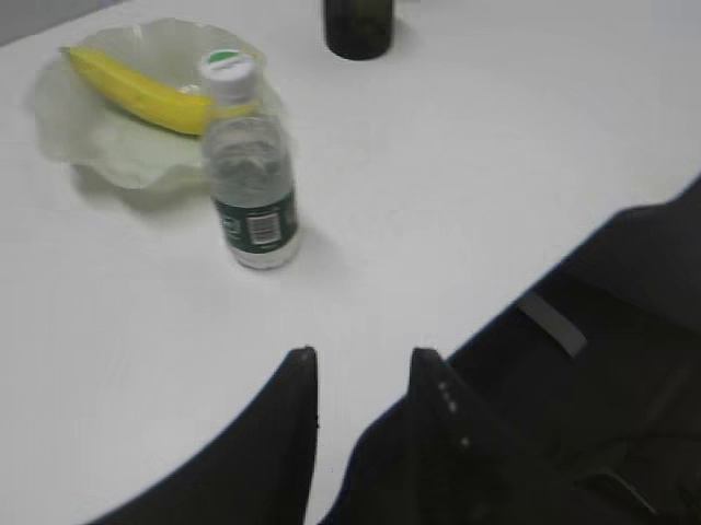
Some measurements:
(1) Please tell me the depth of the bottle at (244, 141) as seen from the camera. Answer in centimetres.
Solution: 33.4
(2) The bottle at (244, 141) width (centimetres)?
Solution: 5.5
